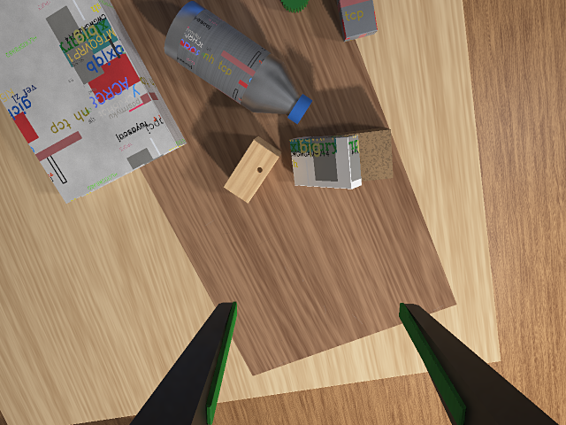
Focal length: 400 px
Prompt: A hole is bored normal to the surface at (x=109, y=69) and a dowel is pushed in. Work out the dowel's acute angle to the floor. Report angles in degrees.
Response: approx. 90°

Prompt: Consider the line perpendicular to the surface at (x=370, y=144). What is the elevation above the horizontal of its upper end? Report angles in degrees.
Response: approx. 90°

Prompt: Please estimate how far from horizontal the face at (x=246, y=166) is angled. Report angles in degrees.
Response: approx. 0°

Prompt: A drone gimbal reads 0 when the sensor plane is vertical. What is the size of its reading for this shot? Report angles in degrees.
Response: approx. 74°

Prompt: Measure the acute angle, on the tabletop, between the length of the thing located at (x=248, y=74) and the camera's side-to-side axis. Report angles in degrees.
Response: approx. 33°

